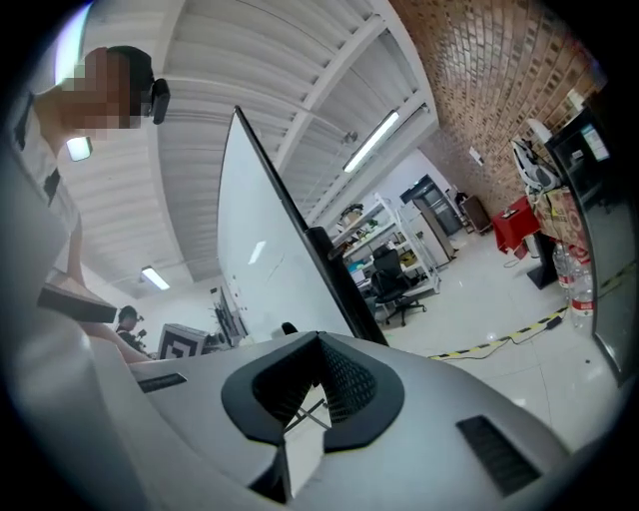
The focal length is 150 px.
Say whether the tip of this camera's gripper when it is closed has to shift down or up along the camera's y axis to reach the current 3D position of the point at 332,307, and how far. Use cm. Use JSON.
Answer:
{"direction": "down", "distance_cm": 3.6}

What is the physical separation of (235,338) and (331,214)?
348.1 cm

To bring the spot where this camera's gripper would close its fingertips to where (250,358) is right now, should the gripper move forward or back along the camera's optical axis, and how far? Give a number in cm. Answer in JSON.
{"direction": "back", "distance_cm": 3.9}

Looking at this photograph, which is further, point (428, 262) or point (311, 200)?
point (311, 200)

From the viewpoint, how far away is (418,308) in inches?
82.37

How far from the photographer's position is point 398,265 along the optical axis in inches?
87.28

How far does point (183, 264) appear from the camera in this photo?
101.26 inches

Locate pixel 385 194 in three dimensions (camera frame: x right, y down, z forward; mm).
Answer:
(2016, -1891, 4207)

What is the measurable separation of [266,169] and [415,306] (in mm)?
2636

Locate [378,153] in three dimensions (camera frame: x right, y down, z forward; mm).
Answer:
(1236, -2159, 2686)

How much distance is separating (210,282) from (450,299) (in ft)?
17.801

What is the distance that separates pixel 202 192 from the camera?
1721 mm

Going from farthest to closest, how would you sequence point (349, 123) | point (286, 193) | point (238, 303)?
point (349, 123) → point (238, 303) → point (286, 193)

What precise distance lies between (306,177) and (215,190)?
5.183 ft

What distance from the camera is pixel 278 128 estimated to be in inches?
59.66

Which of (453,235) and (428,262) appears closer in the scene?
(428,262)

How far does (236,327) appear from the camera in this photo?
1.715 metres

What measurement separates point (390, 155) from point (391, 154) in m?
0.029

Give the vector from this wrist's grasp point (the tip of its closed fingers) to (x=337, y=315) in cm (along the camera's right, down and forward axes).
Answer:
(3.7, 4.8, 13.5)

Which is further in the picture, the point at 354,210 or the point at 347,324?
the point at 354,210

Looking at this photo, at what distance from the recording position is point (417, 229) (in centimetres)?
336.5

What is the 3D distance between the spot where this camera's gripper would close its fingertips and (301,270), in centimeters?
18.6

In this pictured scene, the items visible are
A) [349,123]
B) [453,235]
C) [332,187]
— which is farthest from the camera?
[453,235]

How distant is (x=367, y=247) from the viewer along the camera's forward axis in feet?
11.248

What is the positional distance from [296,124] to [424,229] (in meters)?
3.524

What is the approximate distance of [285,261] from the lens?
1.062 ft

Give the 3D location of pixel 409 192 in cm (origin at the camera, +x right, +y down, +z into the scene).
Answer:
(263.6, -187.2, 384.6)
